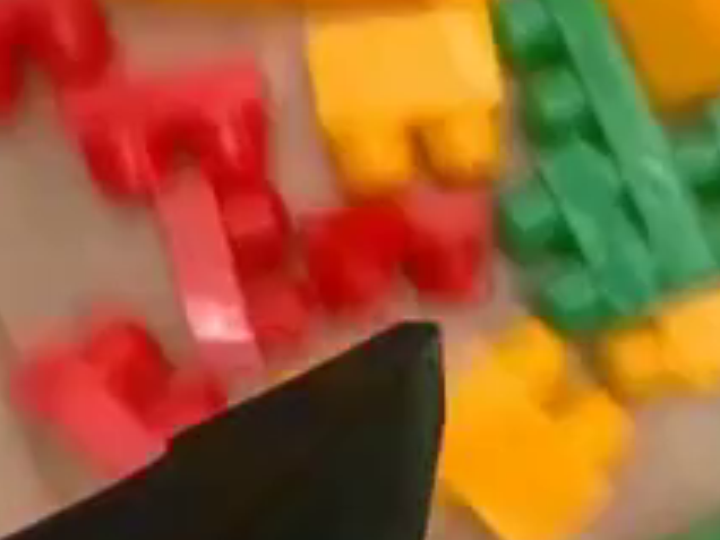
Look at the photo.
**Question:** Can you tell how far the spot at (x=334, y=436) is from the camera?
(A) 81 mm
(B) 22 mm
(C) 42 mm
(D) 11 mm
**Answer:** A

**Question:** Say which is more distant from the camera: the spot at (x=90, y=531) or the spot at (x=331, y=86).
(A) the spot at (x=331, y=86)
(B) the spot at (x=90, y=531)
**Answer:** A

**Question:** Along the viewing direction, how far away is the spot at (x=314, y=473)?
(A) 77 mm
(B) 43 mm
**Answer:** A

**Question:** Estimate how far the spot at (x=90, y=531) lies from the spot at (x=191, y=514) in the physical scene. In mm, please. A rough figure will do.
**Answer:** 6 mm

